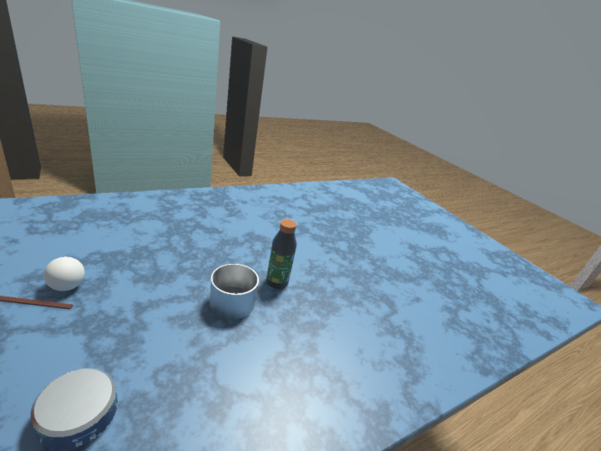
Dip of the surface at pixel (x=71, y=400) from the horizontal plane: 0°
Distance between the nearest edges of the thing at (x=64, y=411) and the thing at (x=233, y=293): 7.4 inches
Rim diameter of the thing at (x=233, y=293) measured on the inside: 3.1 inches
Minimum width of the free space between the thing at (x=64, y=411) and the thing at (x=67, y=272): 7.0 inches
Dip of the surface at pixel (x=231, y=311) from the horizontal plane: 90°
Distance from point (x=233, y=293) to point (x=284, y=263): 4.4 inches
